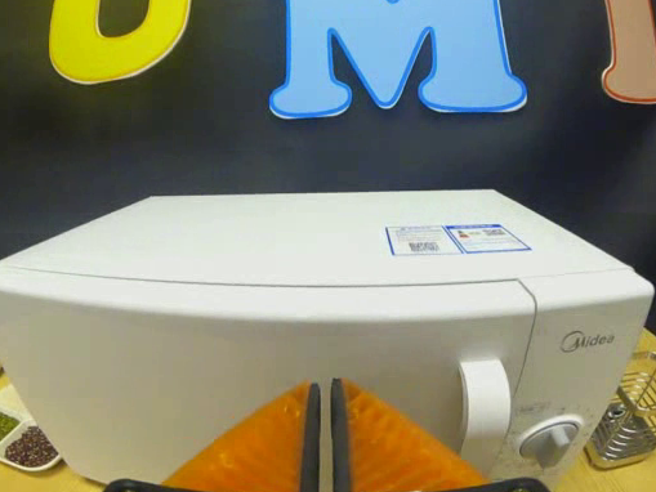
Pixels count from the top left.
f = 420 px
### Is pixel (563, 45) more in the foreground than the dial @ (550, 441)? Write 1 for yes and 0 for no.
0

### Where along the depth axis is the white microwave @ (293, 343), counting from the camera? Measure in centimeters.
I'd say 17.5cm.

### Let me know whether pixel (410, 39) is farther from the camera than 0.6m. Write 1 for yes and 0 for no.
0

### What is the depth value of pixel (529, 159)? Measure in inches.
Close to 20.1in.

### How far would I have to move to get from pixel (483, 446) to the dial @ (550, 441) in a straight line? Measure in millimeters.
62mm

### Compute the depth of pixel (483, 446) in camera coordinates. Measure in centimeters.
It's about 16.4cm away.

